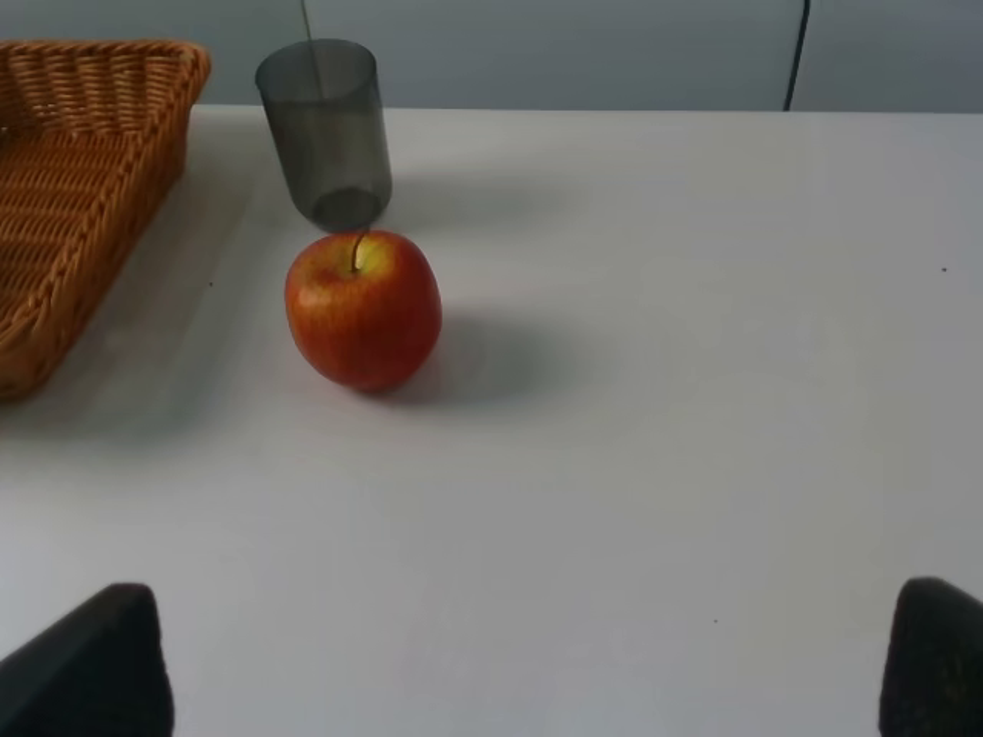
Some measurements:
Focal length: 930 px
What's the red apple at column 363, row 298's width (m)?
~0.077 metres
